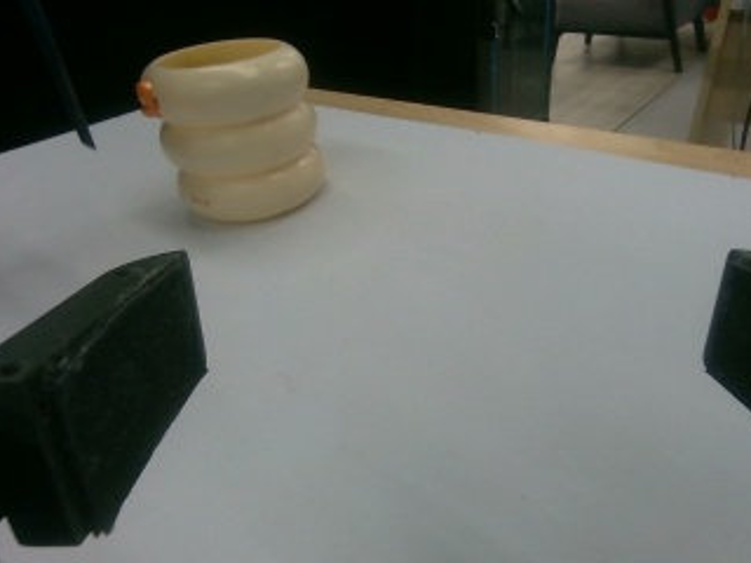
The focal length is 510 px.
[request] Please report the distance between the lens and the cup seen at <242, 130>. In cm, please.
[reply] approx. 30.5 centimeters
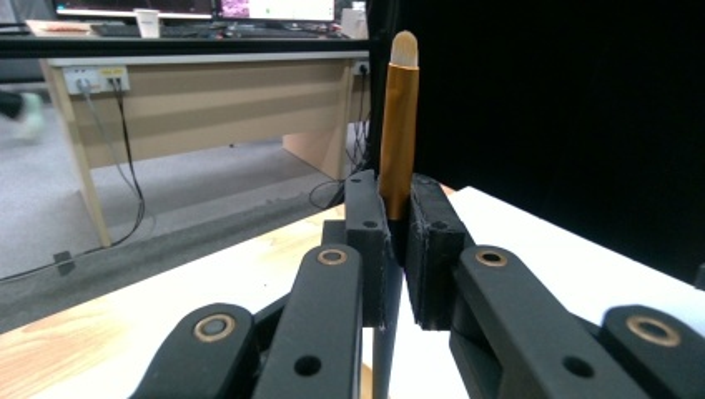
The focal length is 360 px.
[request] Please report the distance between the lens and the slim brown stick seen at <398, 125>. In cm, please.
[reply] approx. 9.1 centimeters
